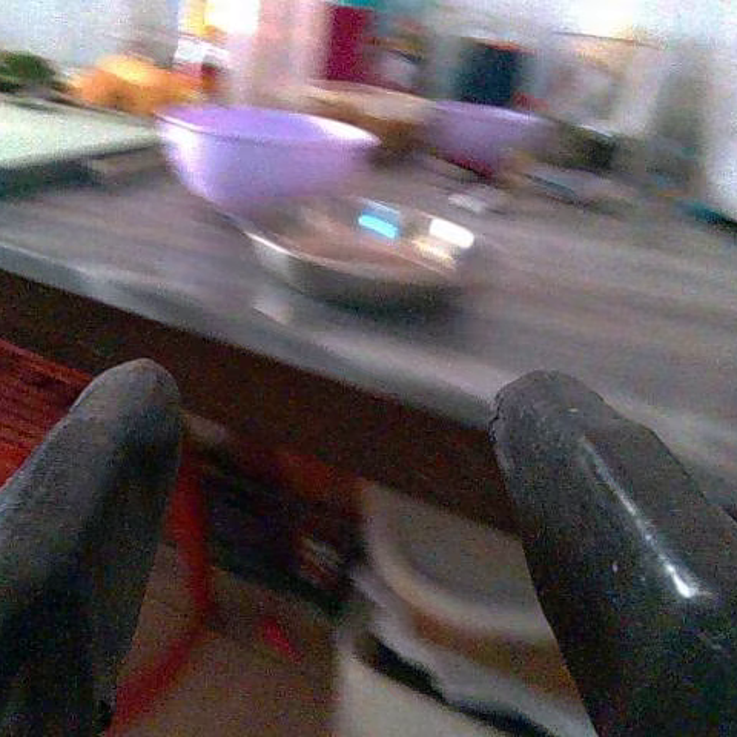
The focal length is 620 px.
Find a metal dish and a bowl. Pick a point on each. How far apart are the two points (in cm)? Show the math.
Metal dish: at (327, 261), depth ≈ 29.7 cm
Bowl: at (246, 160), depth ≈ 36.0 cm
Gap in the image plane ≈ 8.1 cm
Depth gap = 36.0 - 29.7 = 6.3 cm
Distance = √(gap in the image plane² + depth gap²) = √(8.1² + 6.3²) = 10.3 cm
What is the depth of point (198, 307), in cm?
30.2
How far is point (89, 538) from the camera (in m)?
0.062
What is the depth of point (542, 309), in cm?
35.0
